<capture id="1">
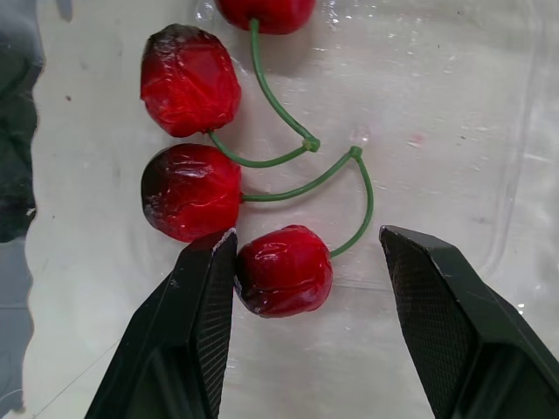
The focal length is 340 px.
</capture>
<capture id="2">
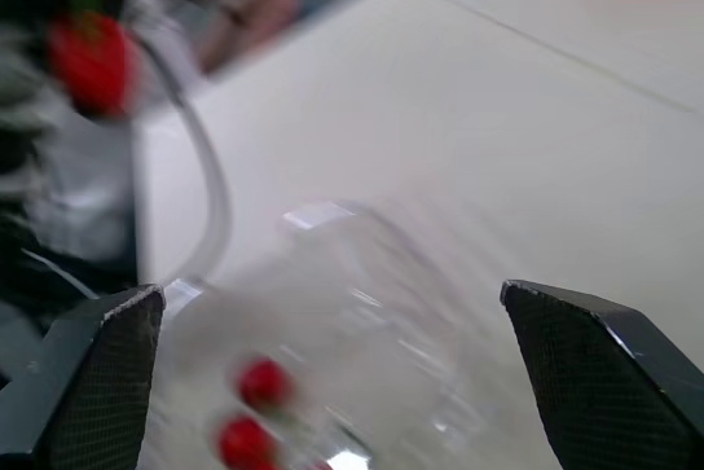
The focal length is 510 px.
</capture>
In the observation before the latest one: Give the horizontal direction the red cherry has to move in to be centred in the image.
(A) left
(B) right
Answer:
B
